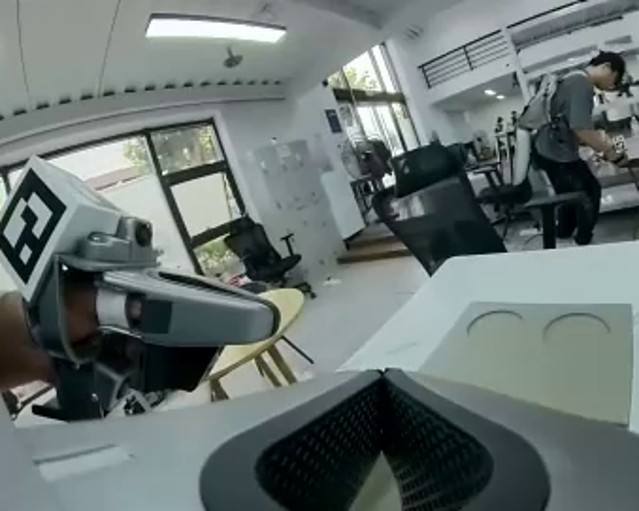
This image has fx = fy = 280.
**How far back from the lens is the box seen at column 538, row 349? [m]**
0.26 meters from the camera.

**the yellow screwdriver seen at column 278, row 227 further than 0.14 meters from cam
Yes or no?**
The camera can't see the yellow screwdriver from here.

